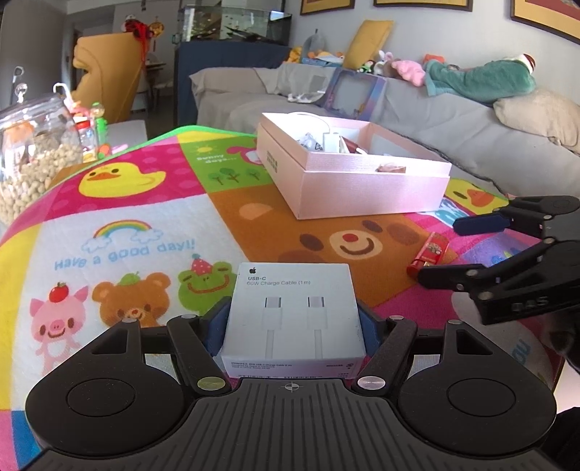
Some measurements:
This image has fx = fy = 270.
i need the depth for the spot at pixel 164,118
270.7 centimetres
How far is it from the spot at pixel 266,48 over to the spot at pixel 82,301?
248.7 centimetres
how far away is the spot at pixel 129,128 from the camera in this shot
101.3 centimetres
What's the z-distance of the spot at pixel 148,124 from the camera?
259.5 centimetres
